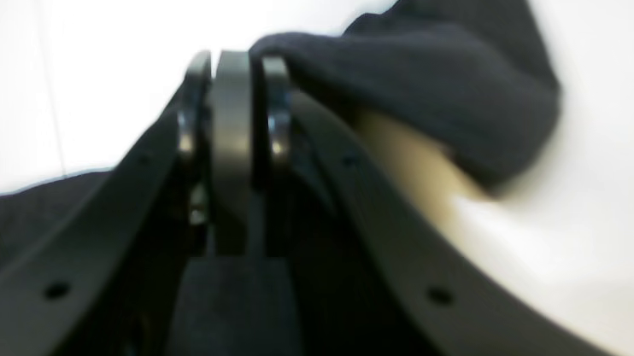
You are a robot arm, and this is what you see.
Q1. What depth does the camera see the surface at (23, 218) at (inches)? A rough figure will do.
A1. About 11 inches.

Q2. What's the z-distance of the surface at (160, 102) from the camera (inches)? A rough figure will do.
A2. Roughly 11 inches from the viewpoint.

Q3. Tell me if the surface at (182, 0) is beyond 20 inches from the camera. Reply YES or NO.
A3. NO

Q4. depth of the surface at (533, 30)
In inches, please. A rough figure will do.
A4. 9 inches or so.

